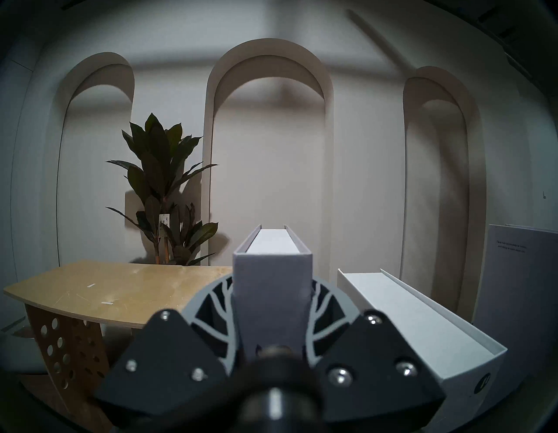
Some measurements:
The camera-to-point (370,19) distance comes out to 127 centimeters.
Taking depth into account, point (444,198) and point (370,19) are 148 centimeters apart.
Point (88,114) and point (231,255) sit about 156 centimeters from each other.
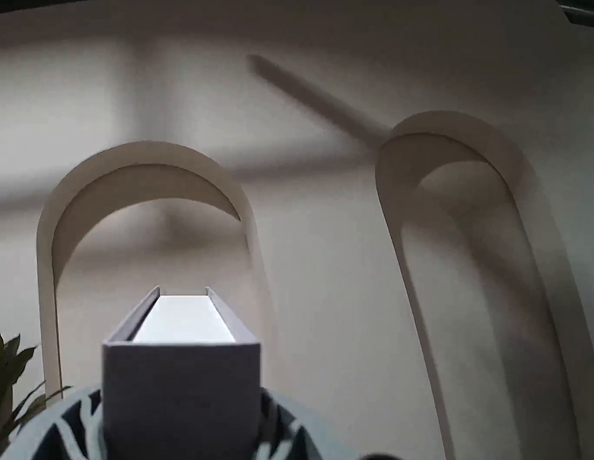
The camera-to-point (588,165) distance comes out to 210 centimeters.
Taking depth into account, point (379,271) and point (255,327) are 50 centimeters apart.
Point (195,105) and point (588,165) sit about 185 centimeters from each other.
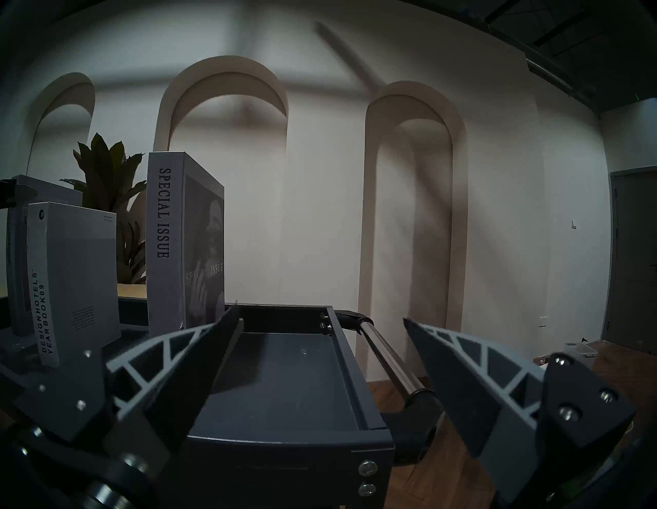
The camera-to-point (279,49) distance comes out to 145 centimeters.
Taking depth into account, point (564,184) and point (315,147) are 264 centimeters apart.
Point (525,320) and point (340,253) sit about 165 centimeters from each other.
